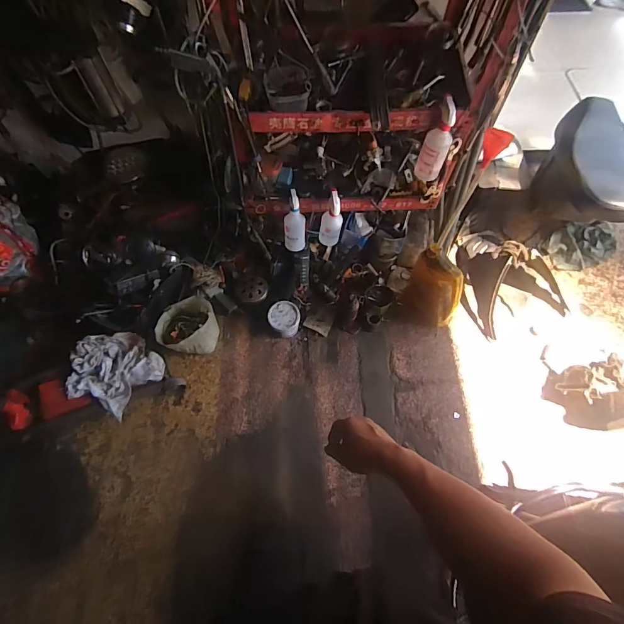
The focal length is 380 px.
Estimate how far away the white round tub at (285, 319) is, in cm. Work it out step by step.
Edges: (284, 300), (284, 338)
Physical size ≈ 14.8 cm
Size in pixels = 338 - 300 = 38 px
Depth = focal length × physical size / size in pixels = 380 × 14.8 / 38 = 148.0 cm
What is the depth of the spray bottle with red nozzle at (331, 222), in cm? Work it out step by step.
Edges: (337, 191), (325, 246)
Physical size ≈ 19.6 cm
Size in pixels = √((337 - 325)² + (246 - 191)²) = 56 px
Depth = focal length × physical size / size in pixels = 380 × 19.6 / 56 = 133.0 cm
